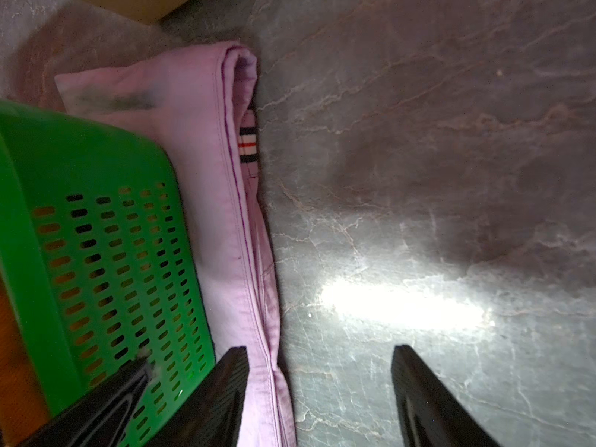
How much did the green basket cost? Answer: The photo doesn't show what the green basket cost, so I can't tell.
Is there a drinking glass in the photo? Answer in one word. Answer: No
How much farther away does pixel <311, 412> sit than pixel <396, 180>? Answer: 0.070 m
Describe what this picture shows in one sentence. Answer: A green plastic basket with slotted holes sits beside a folded piece of pinkish-purple fabric on a dark, marbled surface, with two dark gripper fingers at the bottom edge.
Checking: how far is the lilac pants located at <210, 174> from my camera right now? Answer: 0.155 m
